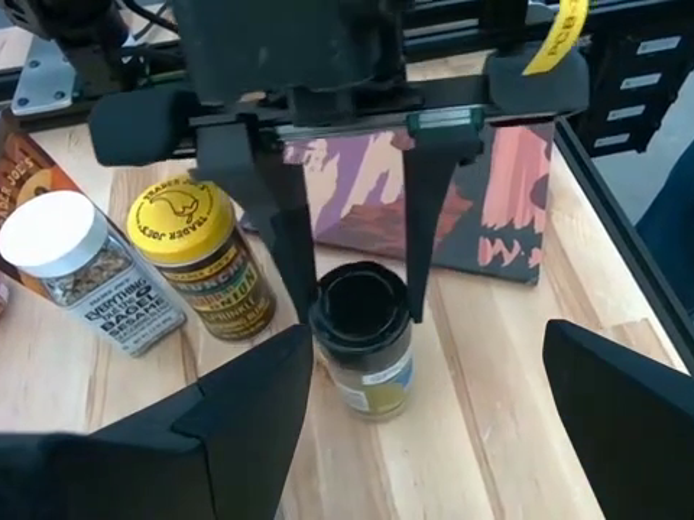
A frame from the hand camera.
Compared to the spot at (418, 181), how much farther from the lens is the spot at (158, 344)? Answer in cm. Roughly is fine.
14 cm

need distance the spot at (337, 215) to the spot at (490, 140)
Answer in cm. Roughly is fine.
14 cm

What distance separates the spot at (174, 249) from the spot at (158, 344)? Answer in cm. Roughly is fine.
12 cm

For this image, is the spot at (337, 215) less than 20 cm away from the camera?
No

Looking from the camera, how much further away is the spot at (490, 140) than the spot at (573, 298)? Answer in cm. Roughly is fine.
7 cm

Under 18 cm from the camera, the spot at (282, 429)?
Yes

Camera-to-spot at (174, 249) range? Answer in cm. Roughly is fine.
23 cm

